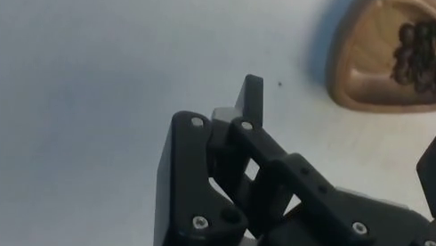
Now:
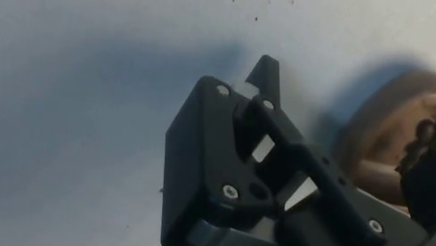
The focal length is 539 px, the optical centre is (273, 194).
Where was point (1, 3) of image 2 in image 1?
out of view
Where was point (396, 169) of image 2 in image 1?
[391, 76]
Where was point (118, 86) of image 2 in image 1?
[142, 38]
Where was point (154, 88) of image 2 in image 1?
[169, 35]
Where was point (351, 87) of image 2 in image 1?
[330, 6]
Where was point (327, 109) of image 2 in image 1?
[314, 30]
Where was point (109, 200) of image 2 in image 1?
[155, 140]
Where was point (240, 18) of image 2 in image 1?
out of view
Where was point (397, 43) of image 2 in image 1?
out of view
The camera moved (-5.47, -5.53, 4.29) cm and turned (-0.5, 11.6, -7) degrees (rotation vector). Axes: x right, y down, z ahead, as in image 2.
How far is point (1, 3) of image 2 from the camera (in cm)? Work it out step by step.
Match in image 1: out of view, so can't triangulate
Depth ≈ 22.2 cm
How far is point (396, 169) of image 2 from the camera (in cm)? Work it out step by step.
Match in image 1: (391, 76)
Lens distortion: small
With the camera's turn undone = (391, 76) rotated by (0.5, -11.6, 7) degrees = (294, 82)
Parallax in x = 294 - 396 = -102 px
Pixels from centre = 294 - 273 = 21 px
Depth = (focal length * move right - pixels from centre * move ahead) / parallax = (539 * (-5.47) - 21 * 4.29) / (-102) = (-2948.33 - 90.09) / (-102) = -3038.42 / (-102) = 29.8 cm
